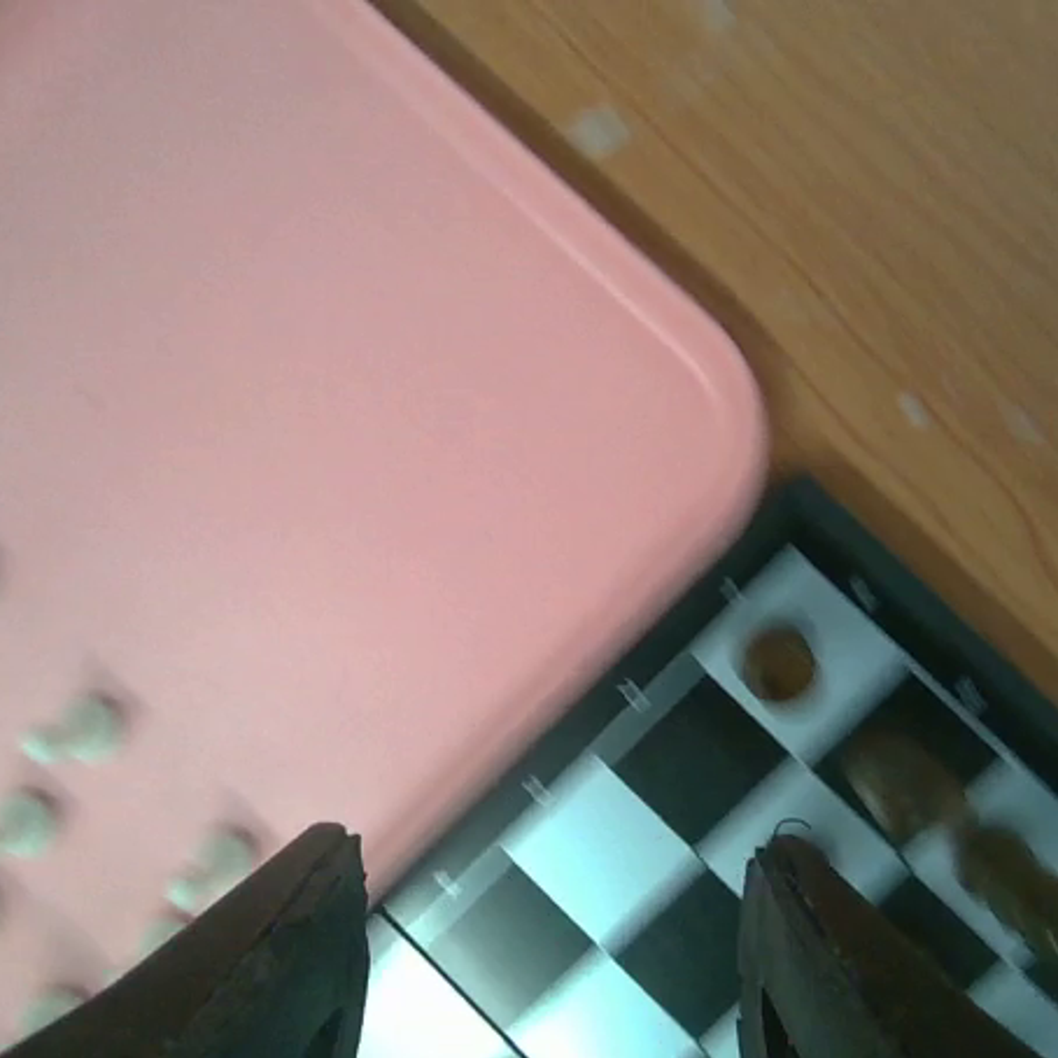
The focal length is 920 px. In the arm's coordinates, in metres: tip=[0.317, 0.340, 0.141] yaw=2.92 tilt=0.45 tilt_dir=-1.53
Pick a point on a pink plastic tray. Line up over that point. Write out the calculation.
Pink plastic tray: pixel (329, 441)
Spot straight below the gripper: (626, 699)
Offset right in the image ≈ -0.076 m
Offset up in the image ≈ 0.061 m
Image right, in the arm's axes = (cos(yaw), sin(yaw)) = (cos(2.92), sin(2.92)) = (-0.976, 0.220)
Image up, in the arm's axes = (-sin(yaw), cos(yaw)) = (-0.220, -0.976)
Move = offset right × image right + offset up × image up = -0.076 × (-0.976, 0.220) + 0.061 × (-0.220, -0.976) = (0.061, -0.076) m
Goal = tip + move = (0.317, 0.340) + (0.061, -0.076) = (0.378, 0.264) m
Distance to move = √(0.061² + (-0.076)²) = 0.097 m
Lined up before moving (within 0.02 m)? 0.097 ≥ 0.02, so no
